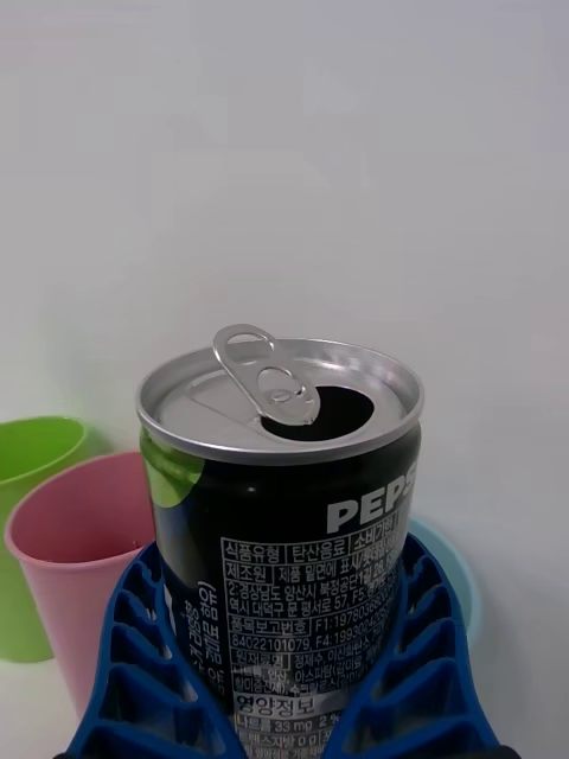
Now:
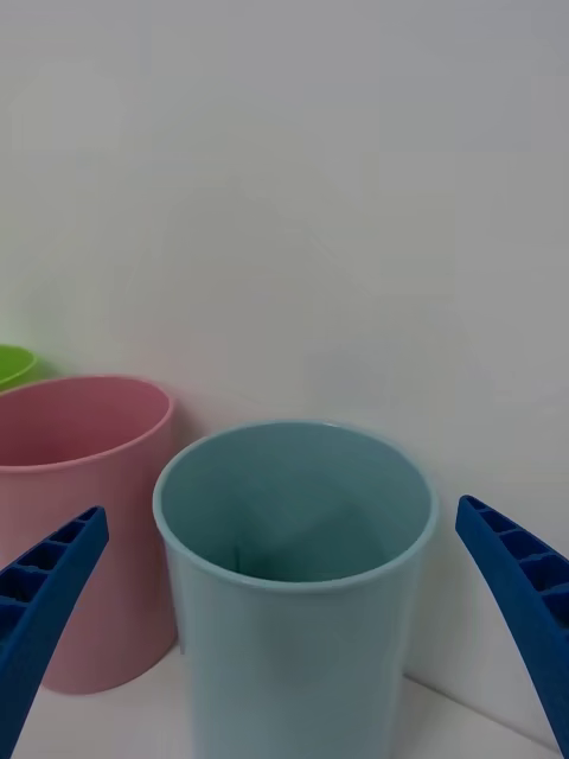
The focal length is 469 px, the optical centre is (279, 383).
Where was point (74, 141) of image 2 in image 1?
[111, 236]
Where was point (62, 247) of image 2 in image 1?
[106, 329]
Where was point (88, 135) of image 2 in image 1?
[123, 231]
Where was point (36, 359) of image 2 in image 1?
[86, 431]
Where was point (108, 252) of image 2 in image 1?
[147, 334]
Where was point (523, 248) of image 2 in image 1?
[552, 337]
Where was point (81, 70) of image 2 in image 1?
[114, 175]
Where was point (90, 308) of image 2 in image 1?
[134, 385]
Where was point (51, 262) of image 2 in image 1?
[97, 343]
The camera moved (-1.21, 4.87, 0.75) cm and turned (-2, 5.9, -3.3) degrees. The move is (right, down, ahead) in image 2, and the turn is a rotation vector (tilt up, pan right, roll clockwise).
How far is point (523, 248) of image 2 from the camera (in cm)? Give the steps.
In image 1: (552, 337)
Lens distortion: small
Corrected for the turn = (552, 337) rotated by (2, -5.9, 3.3) degrees = (494, 337)
Disparity in y = 337 − 248 = 89 px
Pixels from centre = 337 − 383 = -46 px
Depth = (focal length × move down − pixels from centre × move ahead) ÷ disparity = (469 × 4.87 − (-46) × 0.75) ÷ 89 = (2284.03 − (-34.5)) ÷ 89 = 2318.53 ÷ 89 = 26.1 cm
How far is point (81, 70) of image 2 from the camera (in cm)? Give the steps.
In image 1: (114, 175)
Lens distortion: small
Corrected for the turn = (114, 175) rotated by (2, -5.9, 3.3) degrees = (68, 135)
Disparity in y = 135 − 70 = 65 px
Pixels from centre = 135 − 383 = -248 px
Depth = (focal length × move down − pixels from centre × move ahead) ÷ disparity = (469 × 4.87 − (-248) × 0.75) ÷ 65 = (2284.03 − (-186)) ÷ 65 = 2470.03 ÷ 65 = 38.0 cm
